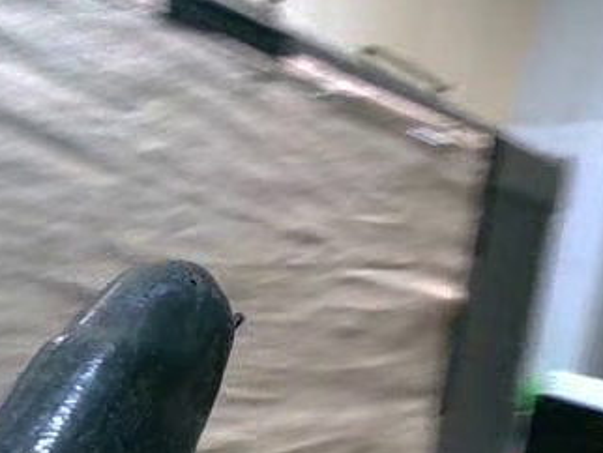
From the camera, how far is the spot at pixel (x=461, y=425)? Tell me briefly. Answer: The spot at pixel (x=461, y=425) is at a depth of 45.1cm.
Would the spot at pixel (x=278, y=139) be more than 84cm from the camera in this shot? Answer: no
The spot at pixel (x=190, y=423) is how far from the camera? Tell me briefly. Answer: From where the picture was taken, the spot at pixel (x=190, y=423) is about 9.0cm away.
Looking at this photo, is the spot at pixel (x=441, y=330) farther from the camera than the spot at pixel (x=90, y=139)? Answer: yes
